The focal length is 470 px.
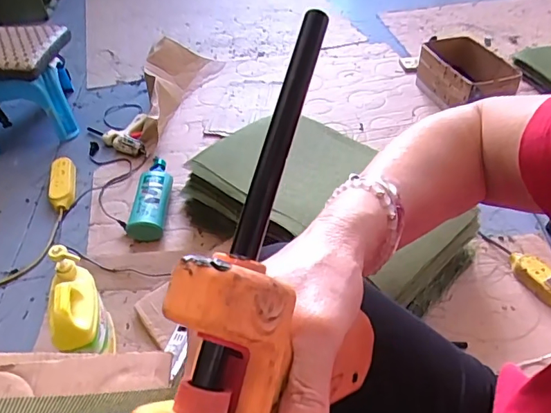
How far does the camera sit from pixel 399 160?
12.40 inches

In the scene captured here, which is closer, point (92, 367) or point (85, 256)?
point (92, 367)

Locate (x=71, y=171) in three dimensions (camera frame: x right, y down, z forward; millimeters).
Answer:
(-560, -95, 1300)

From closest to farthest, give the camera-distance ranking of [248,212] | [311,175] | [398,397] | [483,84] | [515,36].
[248,212]
[398,397]
[311,175]
[483,84]
[515,36]

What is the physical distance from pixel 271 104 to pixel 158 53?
1.294 feet

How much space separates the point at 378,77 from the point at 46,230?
1153 mm

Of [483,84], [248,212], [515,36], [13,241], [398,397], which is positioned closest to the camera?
[248,212]

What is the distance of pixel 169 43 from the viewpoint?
60.88 inches

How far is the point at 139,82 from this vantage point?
5.518 ft

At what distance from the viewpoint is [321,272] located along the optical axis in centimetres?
21.6

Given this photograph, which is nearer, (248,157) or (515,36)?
(248,157)

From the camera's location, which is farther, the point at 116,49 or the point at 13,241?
the point at 116,49

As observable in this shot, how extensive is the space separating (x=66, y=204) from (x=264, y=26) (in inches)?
42.89

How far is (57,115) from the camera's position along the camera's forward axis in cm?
140.0

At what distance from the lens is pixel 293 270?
221mm

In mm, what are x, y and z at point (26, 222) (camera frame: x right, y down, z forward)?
(-621, 40, 1182)

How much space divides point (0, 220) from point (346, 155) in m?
0.884

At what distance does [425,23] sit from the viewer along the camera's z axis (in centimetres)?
193.6

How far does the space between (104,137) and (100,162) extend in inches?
3.41

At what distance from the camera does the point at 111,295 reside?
100.5 cm

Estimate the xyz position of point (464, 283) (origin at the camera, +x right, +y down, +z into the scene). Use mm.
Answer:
(397, 163, 995)

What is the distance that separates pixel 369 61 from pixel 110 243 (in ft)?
3.722

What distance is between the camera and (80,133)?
144.1cm
